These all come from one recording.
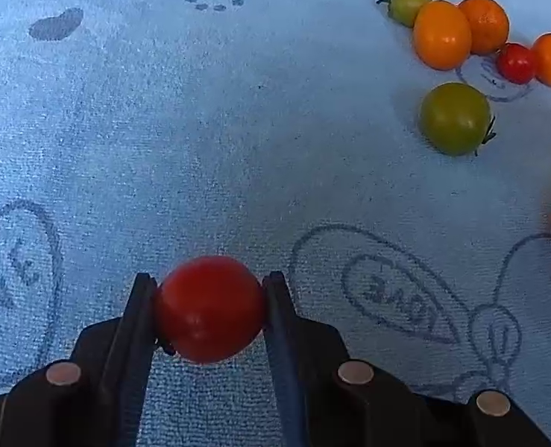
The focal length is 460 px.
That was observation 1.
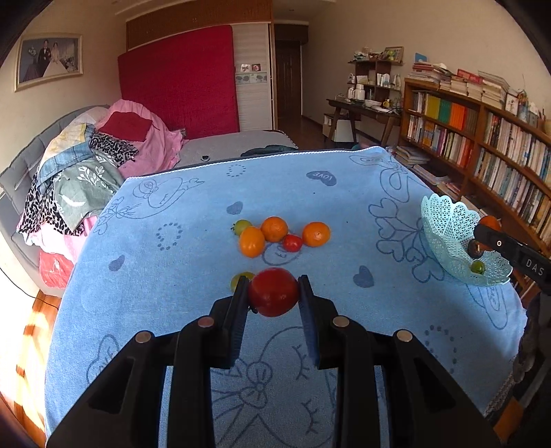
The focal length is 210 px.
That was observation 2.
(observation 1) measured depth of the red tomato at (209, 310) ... 107 mm
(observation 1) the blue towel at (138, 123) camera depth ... 195 mm
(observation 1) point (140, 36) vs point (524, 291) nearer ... point (524, 291)
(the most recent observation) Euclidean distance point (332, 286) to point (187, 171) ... 464 mm
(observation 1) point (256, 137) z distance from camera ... 200 mm
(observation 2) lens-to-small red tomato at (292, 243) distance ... 296 mm
